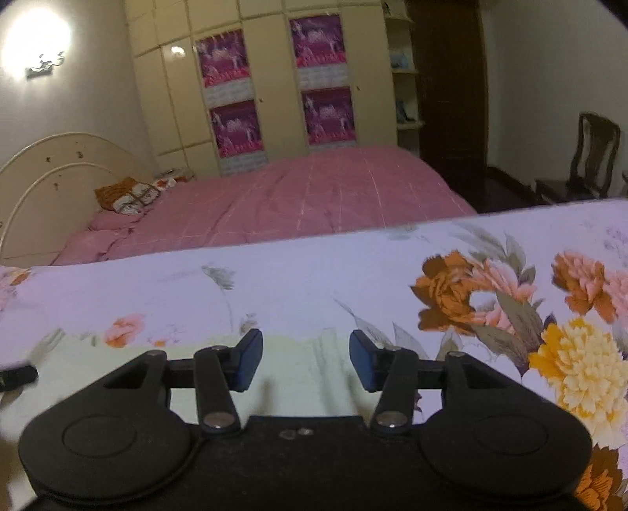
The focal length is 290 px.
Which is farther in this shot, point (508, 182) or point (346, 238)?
point (508, 182)

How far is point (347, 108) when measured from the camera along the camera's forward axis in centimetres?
209.4

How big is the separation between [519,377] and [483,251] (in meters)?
0.17

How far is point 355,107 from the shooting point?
6.857 feet

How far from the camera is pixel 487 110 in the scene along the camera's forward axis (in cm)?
237.0

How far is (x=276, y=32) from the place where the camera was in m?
1.72

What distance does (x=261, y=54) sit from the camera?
182.4cm

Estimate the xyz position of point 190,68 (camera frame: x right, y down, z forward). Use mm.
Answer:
(-964, -1625, 1852)

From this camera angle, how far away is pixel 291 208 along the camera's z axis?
1.12 meters

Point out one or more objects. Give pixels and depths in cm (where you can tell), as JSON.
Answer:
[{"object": "cream headboard", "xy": [59, 177]}, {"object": "dark wooden chair", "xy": [588, 157]}, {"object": "pink-covered bed", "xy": [294, 201], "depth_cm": 118.3}]

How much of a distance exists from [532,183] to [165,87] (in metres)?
3.48

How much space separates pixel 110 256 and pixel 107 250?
97 millimetres

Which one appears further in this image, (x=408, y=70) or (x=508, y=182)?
(x=508, y=182)

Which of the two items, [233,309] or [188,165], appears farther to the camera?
[188,165]

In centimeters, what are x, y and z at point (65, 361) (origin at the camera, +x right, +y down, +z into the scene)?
(-27.7, 10.7, 23.4)

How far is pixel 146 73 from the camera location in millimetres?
1820

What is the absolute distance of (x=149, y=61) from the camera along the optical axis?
1.76 metres

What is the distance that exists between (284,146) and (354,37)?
1.10 meters
